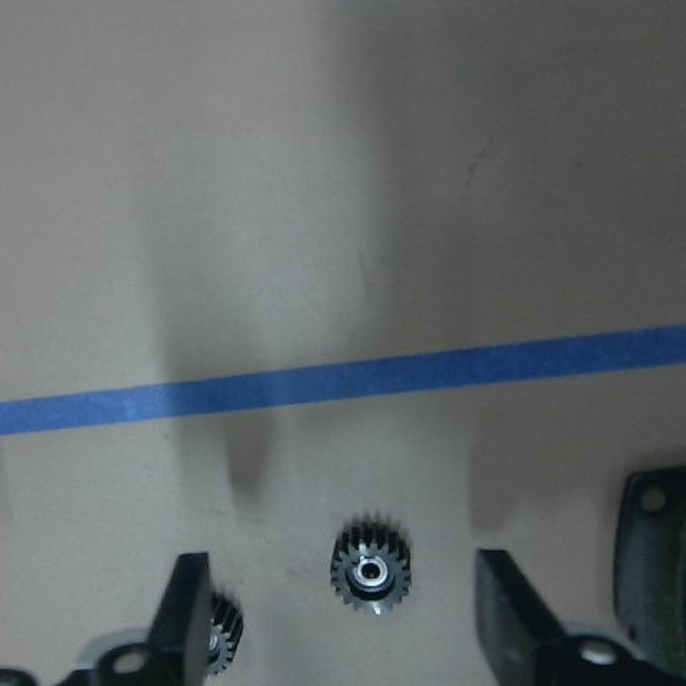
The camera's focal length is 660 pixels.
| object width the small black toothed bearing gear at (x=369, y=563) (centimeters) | 2.2 |
